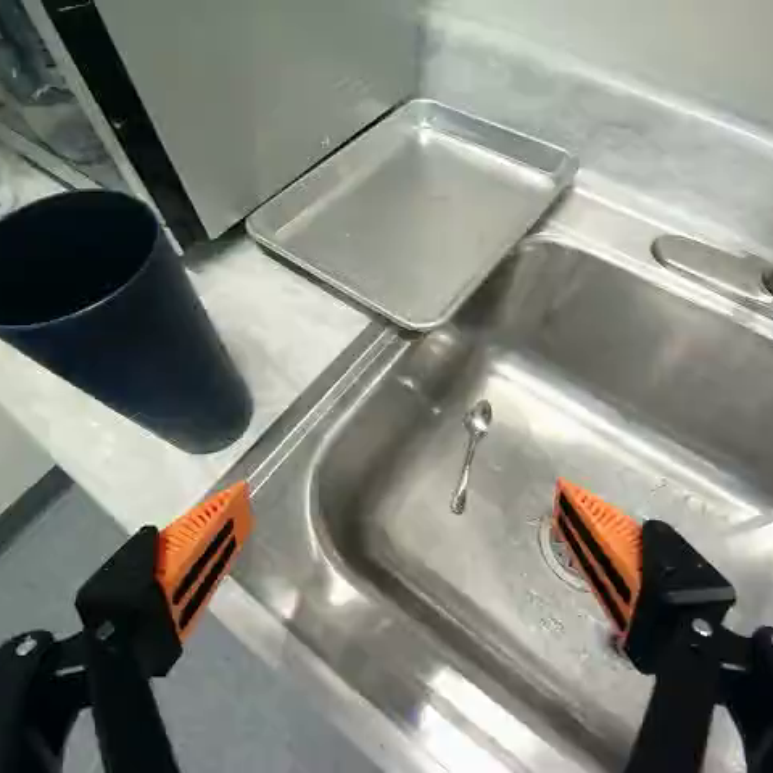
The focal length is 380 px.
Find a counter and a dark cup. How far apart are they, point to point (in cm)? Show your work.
Counter: pixel (264, 297), depth ≈ 37.1 cm
Dark cup: pixel (136, 345), depth ≈ 17.9 cm
Gap across the image ≈ 7.6 cm
Depth gap = 37.1 - 17.9 = 19.2 cm
Straight-line distance = sqrt(gap across the image^2 + depth gap^2) = sqrt(7.6^2 + 19.2^2) = 20.6 cm
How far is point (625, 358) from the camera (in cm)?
46.3
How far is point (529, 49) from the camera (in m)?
0.42
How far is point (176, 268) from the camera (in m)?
0.19
